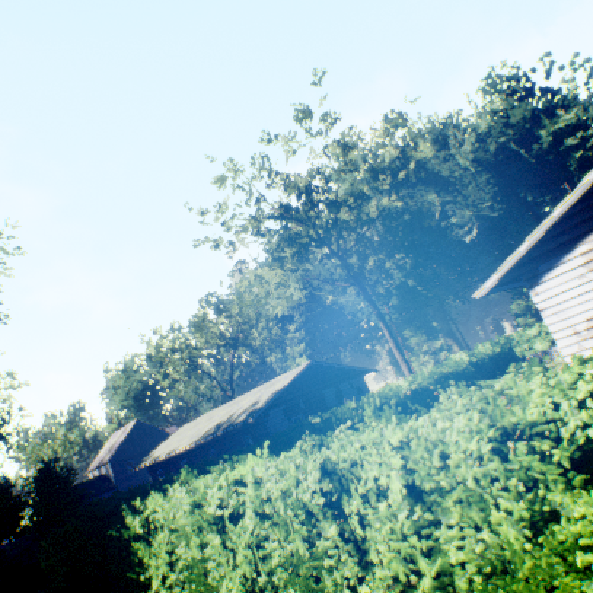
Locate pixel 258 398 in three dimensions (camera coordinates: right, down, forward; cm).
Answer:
(-269, 716, 3282)

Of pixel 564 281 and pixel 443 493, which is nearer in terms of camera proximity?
pixel 443 493

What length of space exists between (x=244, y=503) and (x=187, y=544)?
249 cm

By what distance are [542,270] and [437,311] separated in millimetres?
68435

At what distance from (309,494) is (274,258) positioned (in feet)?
121

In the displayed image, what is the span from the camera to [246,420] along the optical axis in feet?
94.1

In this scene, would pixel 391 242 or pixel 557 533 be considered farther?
pixel 391 242

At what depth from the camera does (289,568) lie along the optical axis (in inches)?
301

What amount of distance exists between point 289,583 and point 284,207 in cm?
3112

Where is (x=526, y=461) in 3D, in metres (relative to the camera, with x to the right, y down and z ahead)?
(2.26, 1.62, 4.64)

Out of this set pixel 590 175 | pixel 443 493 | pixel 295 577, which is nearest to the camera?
pixel 443 493

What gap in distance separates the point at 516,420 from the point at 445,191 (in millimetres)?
67789

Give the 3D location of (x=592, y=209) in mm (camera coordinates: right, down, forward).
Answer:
(7729, -2292, 12320)

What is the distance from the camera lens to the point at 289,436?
21.2 m

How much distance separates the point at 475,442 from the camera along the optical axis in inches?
205

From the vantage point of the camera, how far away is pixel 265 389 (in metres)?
34.3

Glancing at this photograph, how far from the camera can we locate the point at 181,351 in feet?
193

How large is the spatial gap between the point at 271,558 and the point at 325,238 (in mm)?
30090

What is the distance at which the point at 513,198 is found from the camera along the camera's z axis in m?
66.0

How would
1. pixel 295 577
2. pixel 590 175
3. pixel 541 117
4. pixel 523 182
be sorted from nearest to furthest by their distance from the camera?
pixel 295 577
pixel 590 175
pixel 541 117
pixel 523 182

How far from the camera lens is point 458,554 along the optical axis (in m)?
5.28

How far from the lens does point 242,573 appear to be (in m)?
9.06
